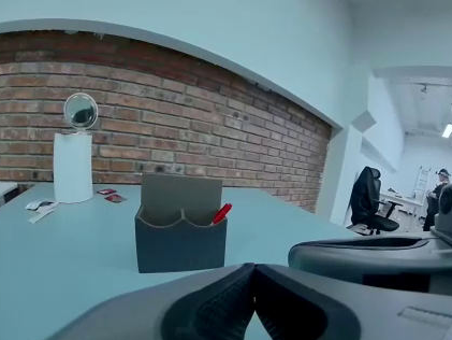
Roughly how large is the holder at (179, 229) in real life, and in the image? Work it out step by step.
Real size ~ 15.3 cm
Opposite edges: (134, 223), (227, 223)
Apparent size = 227 - 134 = 93 px
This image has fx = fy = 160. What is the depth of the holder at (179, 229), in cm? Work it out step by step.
Depth = focal length * real size / apparent size = 160 * 15.3 / 93 = 26.3 cm
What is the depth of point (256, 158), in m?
1.031
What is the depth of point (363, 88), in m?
1.194
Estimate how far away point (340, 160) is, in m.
1.427
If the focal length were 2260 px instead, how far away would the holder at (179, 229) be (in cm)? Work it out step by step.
Depth = focal length * real size / apparent size = 2260 * 15.3 / 93 = 371.8 cm
